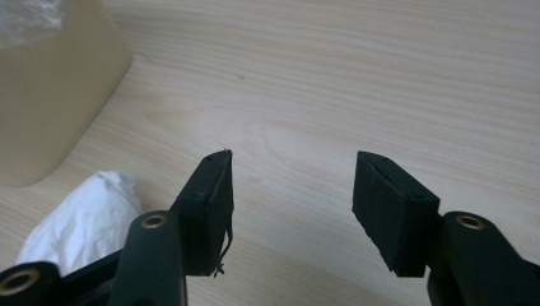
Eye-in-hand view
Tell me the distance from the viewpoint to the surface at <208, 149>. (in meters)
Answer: 0.182m.
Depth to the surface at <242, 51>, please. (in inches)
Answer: 9.1in.
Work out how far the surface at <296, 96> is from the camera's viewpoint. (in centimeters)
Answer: 20.0cm.
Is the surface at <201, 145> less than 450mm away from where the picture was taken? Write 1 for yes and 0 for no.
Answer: 1
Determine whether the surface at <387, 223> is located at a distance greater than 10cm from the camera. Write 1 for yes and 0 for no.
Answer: 0
